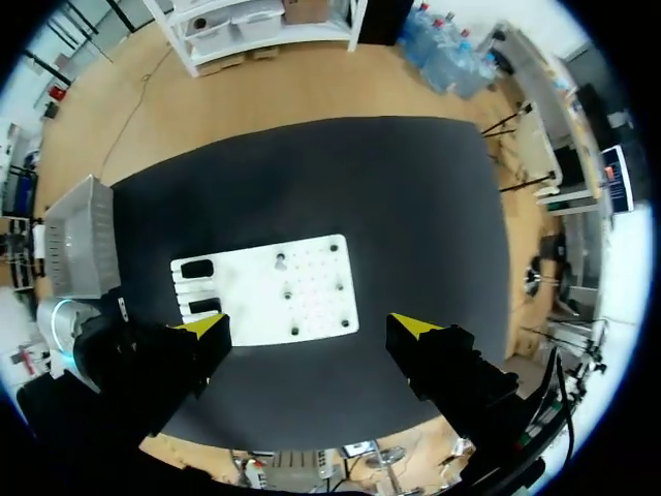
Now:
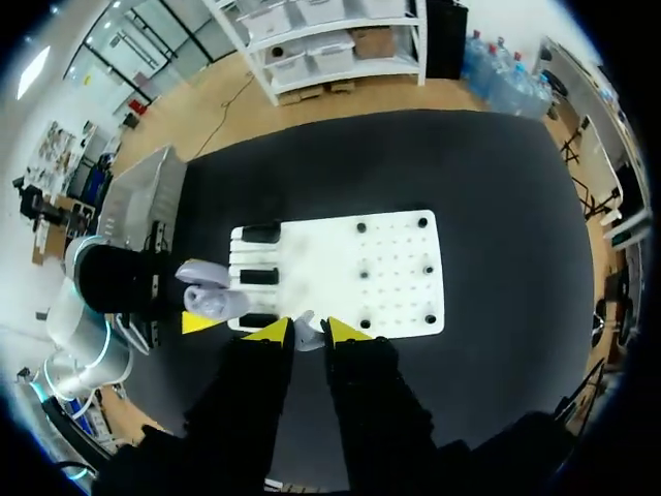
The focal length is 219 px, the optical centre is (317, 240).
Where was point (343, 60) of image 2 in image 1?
[270, 27]
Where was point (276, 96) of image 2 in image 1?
[195, 68]
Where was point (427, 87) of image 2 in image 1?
[357, 52]
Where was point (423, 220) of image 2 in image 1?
[334, 246]
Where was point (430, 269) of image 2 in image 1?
[341, 287]
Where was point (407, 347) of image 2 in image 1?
[330, 344]
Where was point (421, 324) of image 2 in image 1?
[339, 328]
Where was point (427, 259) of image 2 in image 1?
[338, 278]
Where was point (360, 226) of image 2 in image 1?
[280, 256]
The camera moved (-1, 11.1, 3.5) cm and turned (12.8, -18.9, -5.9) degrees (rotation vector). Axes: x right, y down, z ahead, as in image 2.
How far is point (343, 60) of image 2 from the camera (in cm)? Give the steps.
Match in image 1: (270, 27)
Lens distortion: too large to triangulate
Depth ~ 108.7 cm
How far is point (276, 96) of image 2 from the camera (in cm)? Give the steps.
Match in image 1: (195, 68)
Lens distortion: too large to triangulate
Depth ~ 140.8 cm
